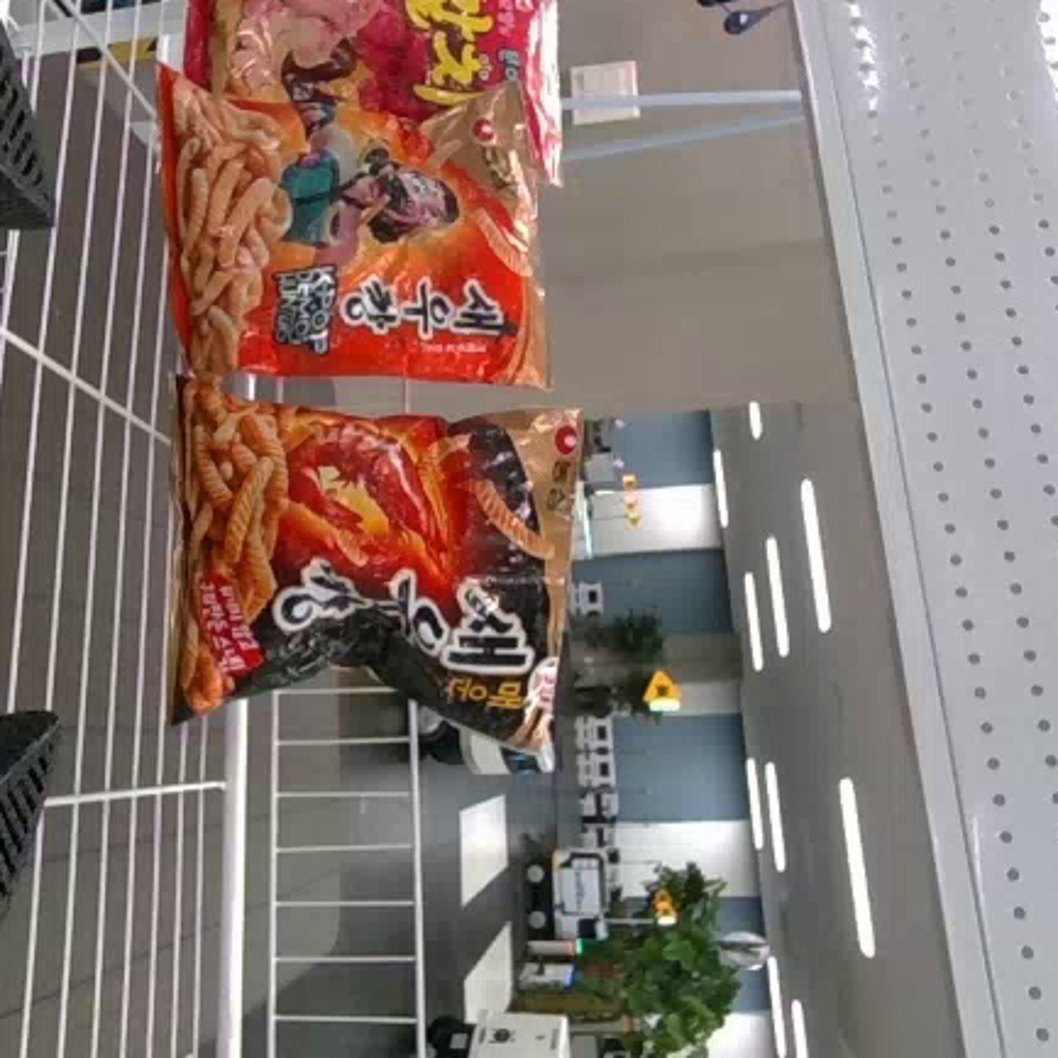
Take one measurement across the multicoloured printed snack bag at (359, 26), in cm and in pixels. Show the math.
Actual span ≈ 21.5 cm
Endpoints: (188, 8), (555, 47)
Apparent span = sqrt((555 - 188)^2 + (47 - 8)^2) = 369 px
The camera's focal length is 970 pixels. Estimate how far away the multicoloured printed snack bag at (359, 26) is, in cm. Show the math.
Depth = focal length * actual span / apparent span = 970 * 21.5 / 369 = 56.5 cm
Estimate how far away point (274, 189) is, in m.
0.494
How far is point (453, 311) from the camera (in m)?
0.521
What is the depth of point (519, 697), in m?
0.461
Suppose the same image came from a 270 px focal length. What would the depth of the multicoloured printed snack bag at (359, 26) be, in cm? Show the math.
Depth = focal length * actual span / apparent span = 270 * 21.5 / 369 = 15.7 cm
